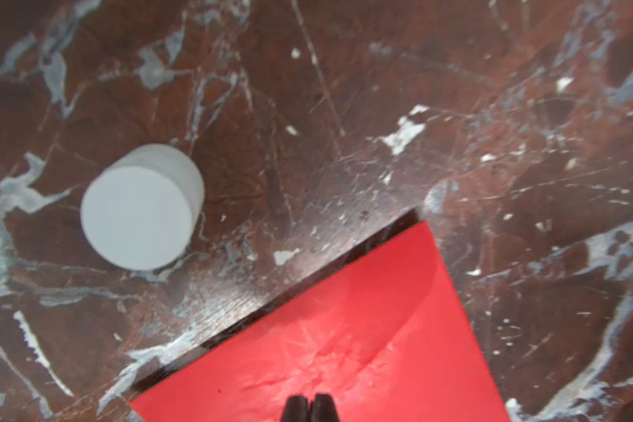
Query: Which direction, right or left, must x grow across the image so that the white cap at x=143, y=200 gets a larger x than the smooth red envelope?
Result: left
Query: When the white cap at x=143, y=200 is dragged toward the photo's centre, which side of it trails, right or left?
Result: left
Query: If a torch held at the camera lights two identical objects, which ends up lit more weakly, the smooth red envelope or the white cap at x=143, y=200?
Result: the smooth red envelope
Query: Of the smooth red envelope and the white cap at x=143, y=200, is the smooth red envelope the one that isn't nearer the camera?
Result: yes
